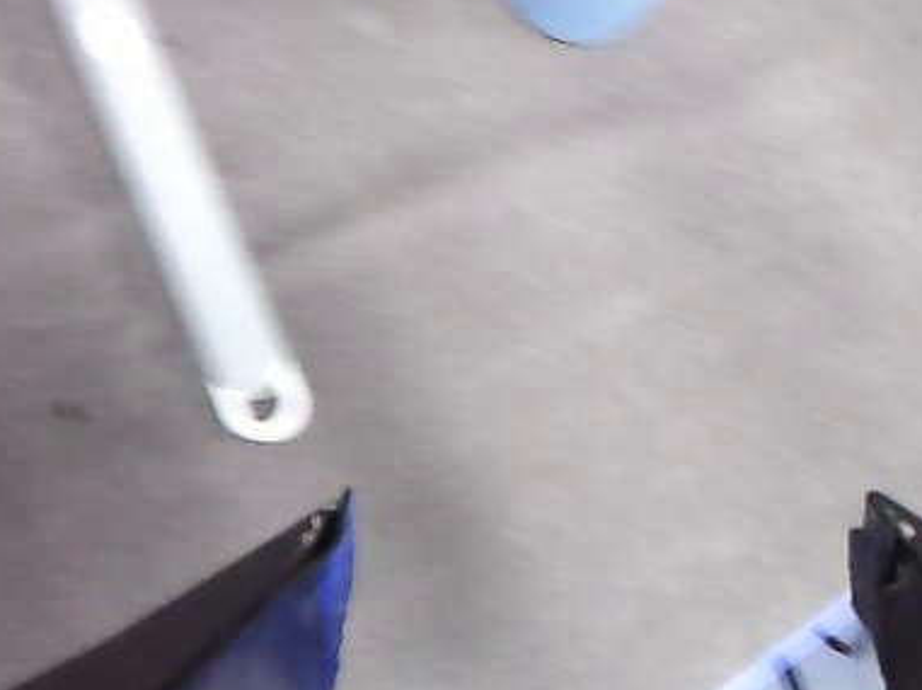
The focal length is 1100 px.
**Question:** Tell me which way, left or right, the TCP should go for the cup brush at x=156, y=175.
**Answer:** left

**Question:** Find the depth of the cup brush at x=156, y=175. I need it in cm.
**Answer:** 29.7 cm

